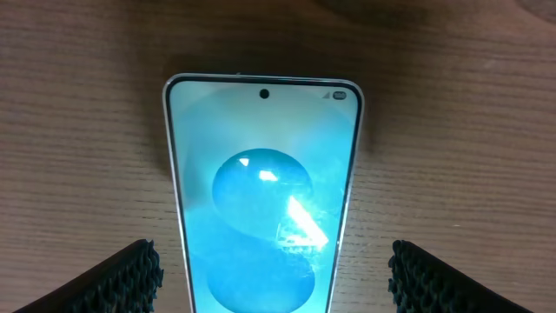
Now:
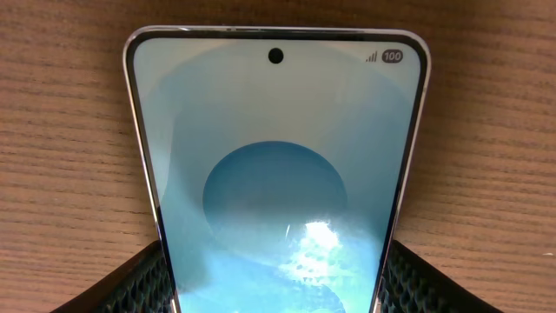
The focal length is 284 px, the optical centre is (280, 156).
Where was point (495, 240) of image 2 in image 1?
[417, 216]
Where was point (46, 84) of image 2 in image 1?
[91, 112]
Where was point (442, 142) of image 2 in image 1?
[370, 146]
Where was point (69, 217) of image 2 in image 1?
[102, 207]
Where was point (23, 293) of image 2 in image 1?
[64, 267]
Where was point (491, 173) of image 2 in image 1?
[407, 168]
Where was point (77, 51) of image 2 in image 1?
[114, 90]
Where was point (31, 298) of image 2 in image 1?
[70, 271]
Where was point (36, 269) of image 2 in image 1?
[75, 247]
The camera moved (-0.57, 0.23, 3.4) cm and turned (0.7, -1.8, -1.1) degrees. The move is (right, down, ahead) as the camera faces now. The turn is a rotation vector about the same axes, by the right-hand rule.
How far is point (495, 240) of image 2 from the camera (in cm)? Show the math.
Same point in image 1: (417, 216)
Lens distortion: small
With the camera's turn undone = (417, 216) rotated by (-0.7, 1.8, 1.1) degrees = (427, 223)
Disparity in x = 427 - 495 = -68 px
Pixels from centre = 427 - 280 = 147 px
Depth = (focal length * move right - pixels from centre * move ahead) / disparity = (284 * (-0.57) - 147 * 3.4) / (-68) = (-161.88 - 499.8) / (-68) = -661.68 / (-68) = 9.7 cm
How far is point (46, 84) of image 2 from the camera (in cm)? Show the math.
Same point in image 1: (91, 112)
Lens distortion: small
With the camera's turn undone = (91, 112) rotated by (-0.7, 1.8, 1.1) degrees = (105, 113)
Disparity in x = 105 - 46 = 59 px
Pixels from centre = 105 - 280 = -175 px
Depth = (focal length * move right - pixels from centre * move ahead) / disparity = (284 * (-0.57) - (-175) * 3.4) / 59 = (-161.88 - (-595)) / 59 = 433.12 / 59 = 7.3 cm
